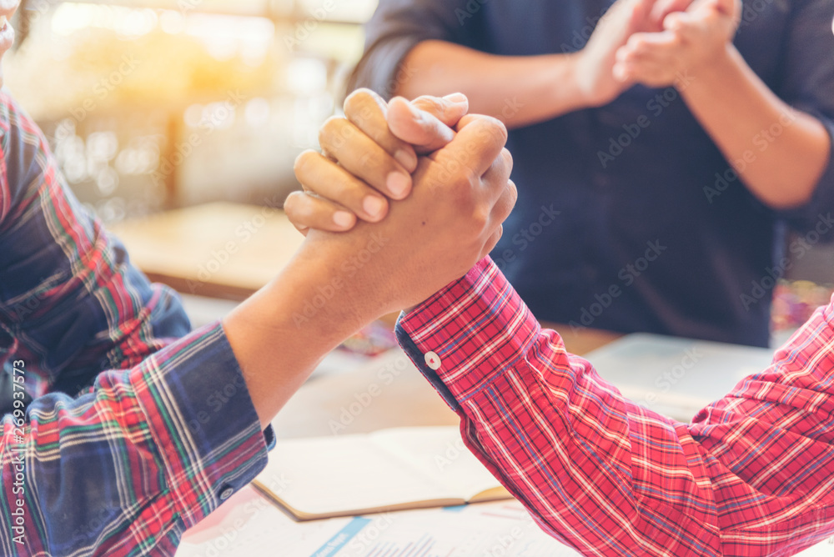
Operator: At what distance from the camera does the shirt cuff at <201, 421> appear?
Robot: 675 mm
Operator: At what distance from the camera does the open notebook at <375, 474> appear?
Robot: 921 mm
Operator: At what distance from the camera does the spot at <828, 114> appear?
Robot: 1234 mm
Operator: At what distance from the camera does the spot at <703, 82> appear?
Robot: 1170 mm
Operator: At what distance from the camera does the spot at <674, 60> appear?
Robot: 1115 mm
Operator: At what distance from the camera does the spot at <124, 354> appear?
Robot: 924 mm
Operator: Measure the straight-line distance from the shirt cuff at <201, 421> to the open notebook at <375, 474>.
Robot: 274 mm
Operator: If you stretched a string from the spot at <124, 354> straight to the spot at <674, 60>, how long would it be?
Robot: 601 mm
